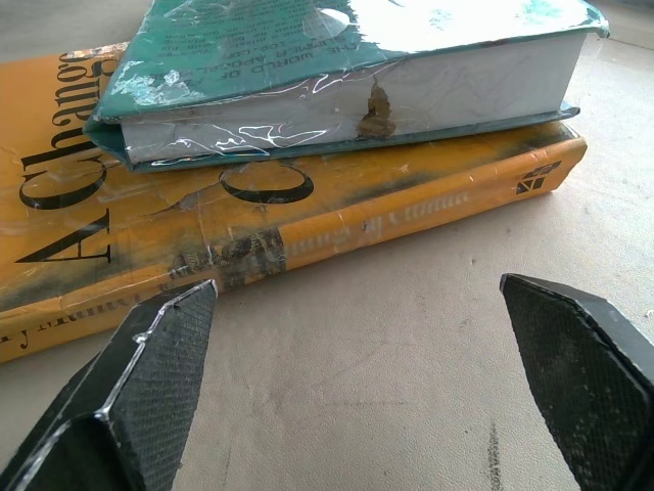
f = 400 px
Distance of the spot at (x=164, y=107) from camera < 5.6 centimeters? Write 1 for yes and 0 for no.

0

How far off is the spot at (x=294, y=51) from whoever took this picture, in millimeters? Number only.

136

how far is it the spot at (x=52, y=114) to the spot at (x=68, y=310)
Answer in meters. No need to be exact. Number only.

0.10

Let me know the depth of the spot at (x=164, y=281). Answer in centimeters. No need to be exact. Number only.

12

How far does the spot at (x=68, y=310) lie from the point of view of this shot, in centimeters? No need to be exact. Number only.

11

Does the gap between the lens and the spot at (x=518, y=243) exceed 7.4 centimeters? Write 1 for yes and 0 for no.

1

